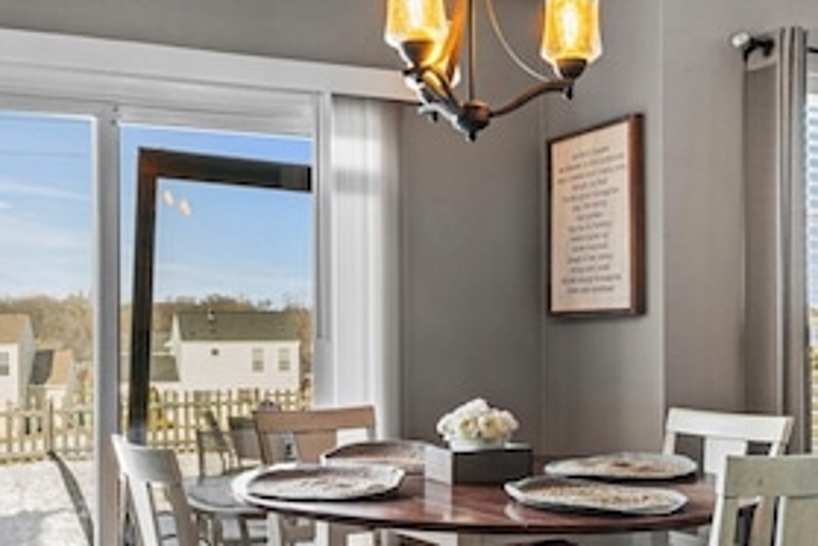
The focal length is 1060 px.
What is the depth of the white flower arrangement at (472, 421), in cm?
253.1
